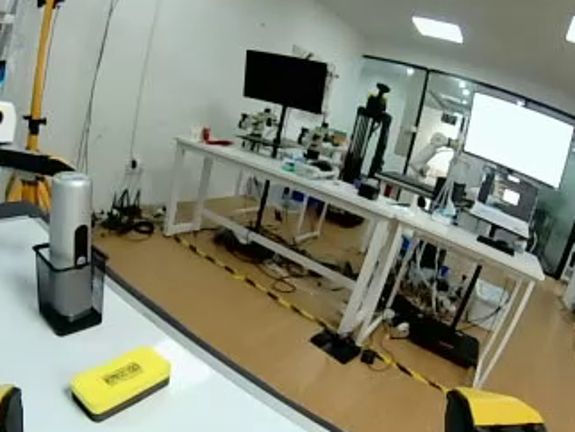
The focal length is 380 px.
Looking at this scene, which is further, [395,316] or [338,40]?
[338,40]

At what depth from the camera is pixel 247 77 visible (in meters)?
2.591

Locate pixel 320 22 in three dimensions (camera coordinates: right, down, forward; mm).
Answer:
(499, -2522, 4460)

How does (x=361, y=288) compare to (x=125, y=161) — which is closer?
(x=361, y=288)

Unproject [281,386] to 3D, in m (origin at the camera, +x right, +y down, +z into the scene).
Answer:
(-0.011, 0.733, 1.509)

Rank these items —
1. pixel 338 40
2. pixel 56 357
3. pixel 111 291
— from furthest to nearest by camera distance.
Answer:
pixel 338 40
pixel 111 291
pixel 56 357

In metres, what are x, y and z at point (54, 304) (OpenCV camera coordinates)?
(-0.279, 0.106, 0.382)

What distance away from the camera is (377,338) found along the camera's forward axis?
207.0cm

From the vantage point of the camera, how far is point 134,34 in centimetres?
249.9

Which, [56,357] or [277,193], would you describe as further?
[277,193]

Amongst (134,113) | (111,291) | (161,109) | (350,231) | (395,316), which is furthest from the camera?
(350,231)

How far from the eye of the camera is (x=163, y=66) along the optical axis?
282.3 cm

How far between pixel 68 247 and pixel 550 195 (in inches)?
235.04

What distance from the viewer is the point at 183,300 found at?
1964 millimetres

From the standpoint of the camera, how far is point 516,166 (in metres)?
1.778

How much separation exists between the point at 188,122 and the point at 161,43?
783 mm

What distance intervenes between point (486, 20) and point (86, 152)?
414.2 centimetres

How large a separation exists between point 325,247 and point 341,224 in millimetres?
996

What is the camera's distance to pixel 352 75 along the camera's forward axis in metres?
5.571

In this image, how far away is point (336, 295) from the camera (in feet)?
8.146

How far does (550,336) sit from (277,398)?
11.130 ft

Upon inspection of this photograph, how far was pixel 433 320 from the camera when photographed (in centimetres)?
232.0

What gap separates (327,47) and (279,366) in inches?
172.53
